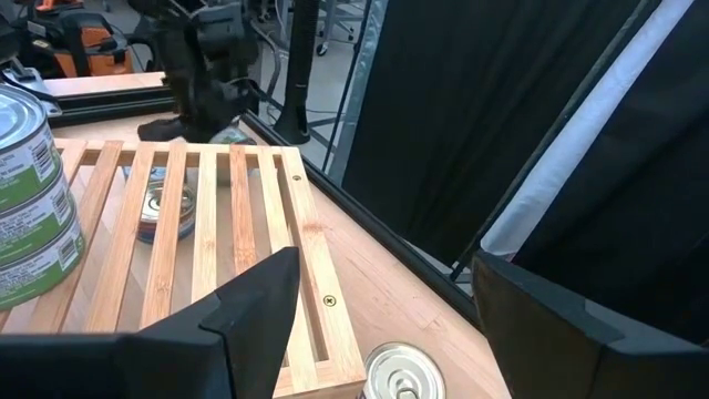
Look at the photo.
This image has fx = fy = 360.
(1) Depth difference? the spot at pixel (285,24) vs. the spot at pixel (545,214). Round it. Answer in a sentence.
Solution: Behind the spot at pixel (545,214), at a greater camera distance, sits the spot at pixel (285,24), by 232 centimetres.
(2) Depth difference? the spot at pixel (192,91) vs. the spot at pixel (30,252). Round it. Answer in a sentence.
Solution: Behind the spot at pixel (30,252), at a greater camera distance, sits the spot at pixel (192,91), by 31 centimetres.
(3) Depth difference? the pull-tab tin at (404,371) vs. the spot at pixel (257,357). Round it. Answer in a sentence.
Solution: Behind the spot at pixel (257,357), at a greater camera distance, sits the pull-tab tin at (404,371), by 27 centimetres.
